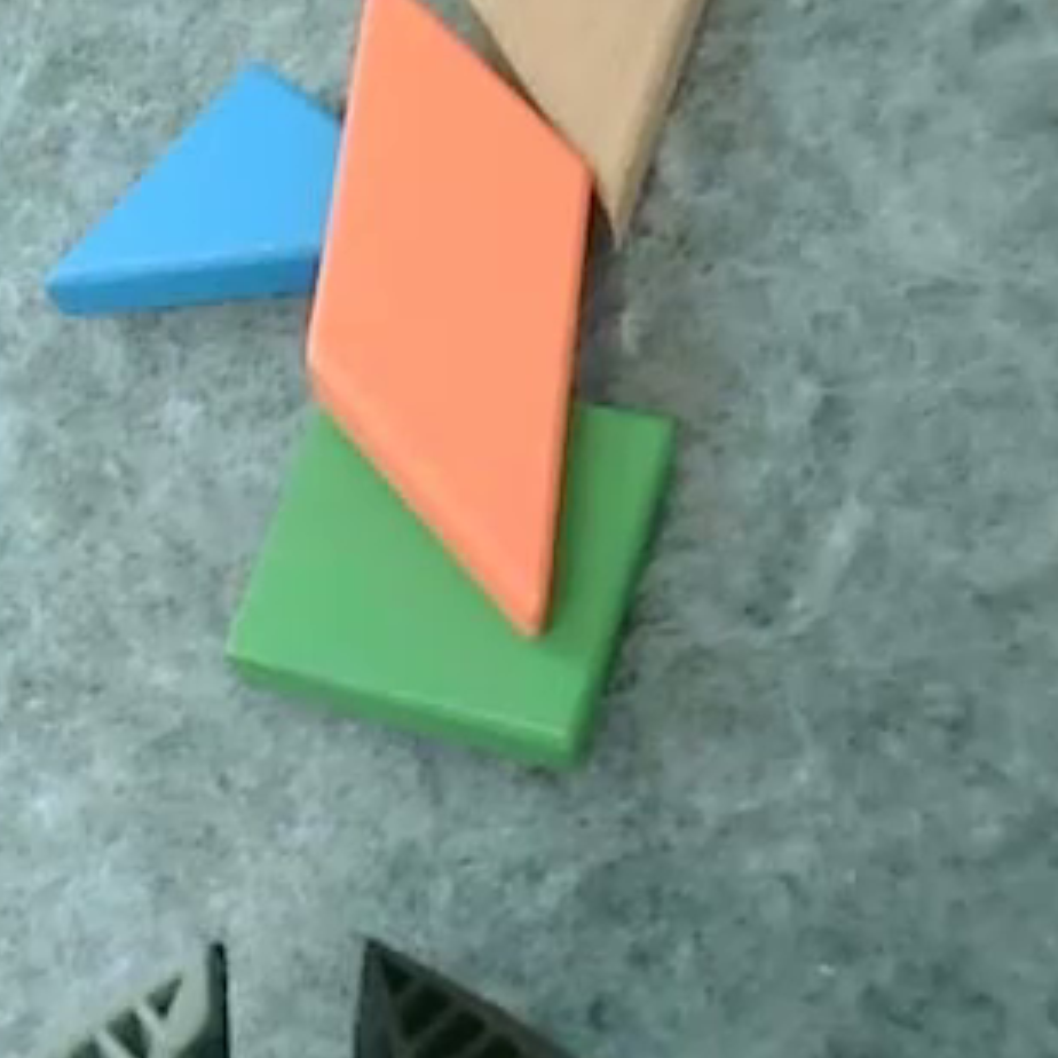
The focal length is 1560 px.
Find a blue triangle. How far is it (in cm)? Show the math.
Pixel: (204, 211)
Endpoints: (151, 309), (335, 114)
Size in the image = √((335 − 151)² + (309 − 114)²) = 268 px
Actual size ≈ 2.6 cm
Depth = focal length × actual size / size in the image = 1560 × 2.6 / 268 = 15.1 cm
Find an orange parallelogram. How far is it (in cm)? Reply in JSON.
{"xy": [455, 286], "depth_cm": 14.1}
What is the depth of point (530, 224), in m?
0.14
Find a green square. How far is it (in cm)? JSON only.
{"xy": [407, 633], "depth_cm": 13.6}
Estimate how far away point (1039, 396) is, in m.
0.14
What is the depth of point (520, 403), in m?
0.14
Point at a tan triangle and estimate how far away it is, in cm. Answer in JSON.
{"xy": [613, 15], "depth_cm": 15.1}
